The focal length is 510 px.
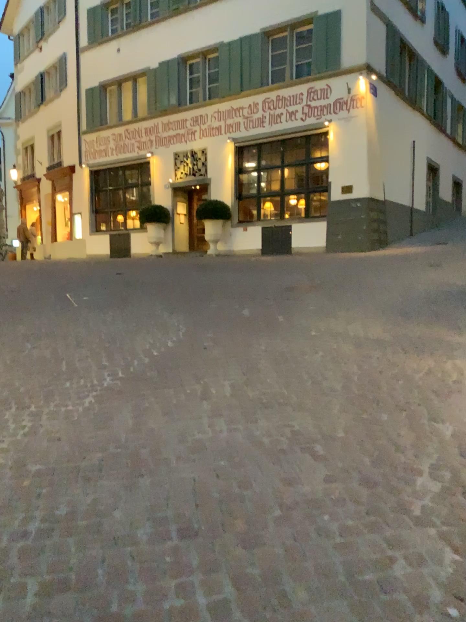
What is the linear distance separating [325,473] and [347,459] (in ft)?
0.63

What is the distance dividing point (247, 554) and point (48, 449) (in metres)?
1.38

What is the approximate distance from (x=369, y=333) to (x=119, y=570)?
3607 millimetres

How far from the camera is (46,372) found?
161 inches

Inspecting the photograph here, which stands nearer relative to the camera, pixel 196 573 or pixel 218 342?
pixel 196 573

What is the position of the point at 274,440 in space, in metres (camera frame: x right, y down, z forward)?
(0.24, 0.75, 2.86)

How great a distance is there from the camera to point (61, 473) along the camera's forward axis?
253 centimetres

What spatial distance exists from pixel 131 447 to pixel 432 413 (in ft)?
5.95

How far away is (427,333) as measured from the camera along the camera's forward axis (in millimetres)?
4875

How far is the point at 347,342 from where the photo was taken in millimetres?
4688

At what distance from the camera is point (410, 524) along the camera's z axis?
209cm

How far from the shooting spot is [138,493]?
2.35 meters

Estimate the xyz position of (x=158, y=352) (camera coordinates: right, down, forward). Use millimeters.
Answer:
(-661, 428, 4574)

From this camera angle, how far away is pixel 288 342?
15.7ft

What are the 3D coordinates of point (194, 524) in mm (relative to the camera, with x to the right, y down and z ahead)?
(-155, 903, 2107)

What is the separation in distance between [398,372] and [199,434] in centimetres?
175

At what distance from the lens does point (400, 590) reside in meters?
1.74

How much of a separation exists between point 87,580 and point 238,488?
796 millimetres

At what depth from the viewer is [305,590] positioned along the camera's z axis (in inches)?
68.1
